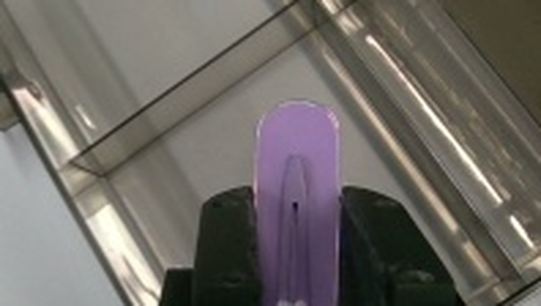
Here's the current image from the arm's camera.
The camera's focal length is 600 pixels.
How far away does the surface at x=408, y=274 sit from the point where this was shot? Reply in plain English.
The surface at x=408, y=274 is at a depth of 0.073 m.
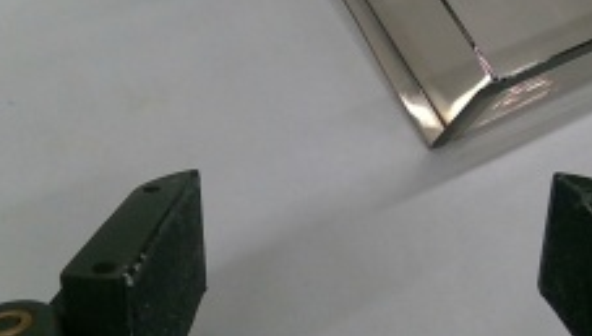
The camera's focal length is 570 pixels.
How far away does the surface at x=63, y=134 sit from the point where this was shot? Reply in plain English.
The surface at x=63, y=134 is at a depth of 0.138 m.
